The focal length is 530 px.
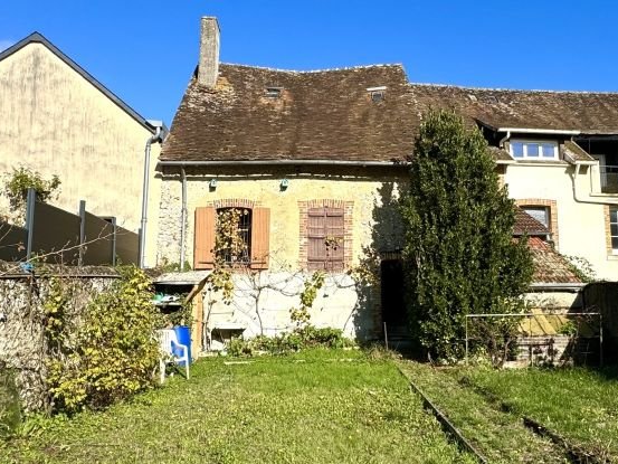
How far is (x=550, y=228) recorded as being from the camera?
1386 centimetres

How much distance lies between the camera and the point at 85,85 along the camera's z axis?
516 inches

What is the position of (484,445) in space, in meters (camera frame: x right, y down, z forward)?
(1.72, 2.09, 5.05)

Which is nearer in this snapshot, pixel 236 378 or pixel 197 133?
pixel 236 378

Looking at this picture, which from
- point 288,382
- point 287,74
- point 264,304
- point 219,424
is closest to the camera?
point 219,424

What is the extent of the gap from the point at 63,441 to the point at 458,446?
3908 mm

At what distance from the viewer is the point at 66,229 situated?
7.47 metres

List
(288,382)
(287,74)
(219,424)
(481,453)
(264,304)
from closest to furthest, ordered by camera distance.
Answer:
(481,453)
(219,424)
(288,382)
(264,304)
(287,74)

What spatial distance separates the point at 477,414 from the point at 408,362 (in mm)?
3672

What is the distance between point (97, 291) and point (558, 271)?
9433 mm

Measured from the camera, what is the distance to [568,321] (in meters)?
9.51

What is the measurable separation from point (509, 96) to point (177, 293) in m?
13.3

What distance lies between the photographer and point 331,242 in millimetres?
12237

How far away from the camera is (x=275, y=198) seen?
1248 centimetres

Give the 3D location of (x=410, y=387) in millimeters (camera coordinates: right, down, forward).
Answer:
(1492, 2269, 7627)

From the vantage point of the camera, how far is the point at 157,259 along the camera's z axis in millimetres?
12425

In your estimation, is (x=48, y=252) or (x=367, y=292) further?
(x=367, y=292)

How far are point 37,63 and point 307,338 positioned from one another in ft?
30.4

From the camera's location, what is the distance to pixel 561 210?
550 inches

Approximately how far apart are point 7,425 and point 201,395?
96.1 inches

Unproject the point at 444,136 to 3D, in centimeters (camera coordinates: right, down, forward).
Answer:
(269, -188, 1031)

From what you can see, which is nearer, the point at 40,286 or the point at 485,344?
the point at 40,286

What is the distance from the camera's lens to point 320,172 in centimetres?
1250
